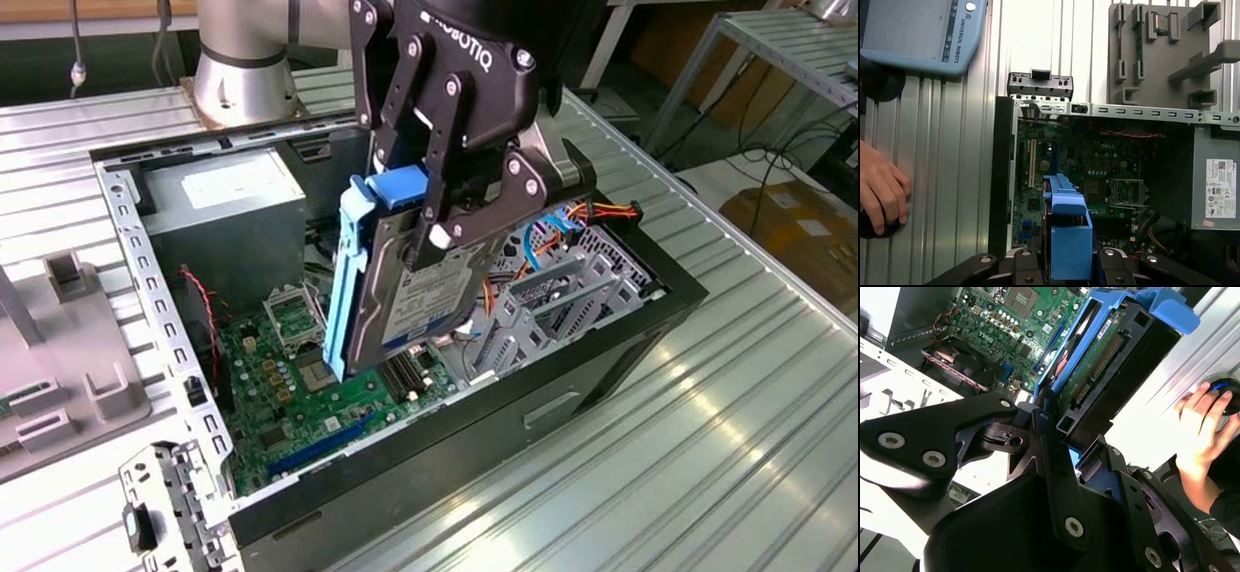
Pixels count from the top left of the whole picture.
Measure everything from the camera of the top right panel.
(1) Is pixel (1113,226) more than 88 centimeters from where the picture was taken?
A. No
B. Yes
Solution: A. No
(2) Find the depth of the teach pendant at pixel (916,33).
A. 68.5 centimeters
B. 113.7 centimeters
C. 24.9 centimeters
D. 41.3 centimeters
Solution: D. 41.3 centimeters
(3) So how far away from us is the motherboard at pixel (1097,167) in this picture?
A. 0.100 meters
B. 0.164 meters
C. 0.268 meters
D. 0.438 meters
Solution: D. 0.438 meters
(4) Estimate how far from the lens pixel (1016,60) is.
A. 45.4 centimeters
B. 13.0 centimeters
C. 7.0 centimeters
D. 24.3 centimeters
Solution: A. 45.4 centimeters
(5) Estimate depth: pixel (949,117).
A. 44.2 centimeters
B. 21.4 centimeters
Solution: A. 44.2 centimeters
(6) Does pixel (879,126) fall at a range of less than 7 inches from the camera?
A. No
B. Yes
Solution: A. No
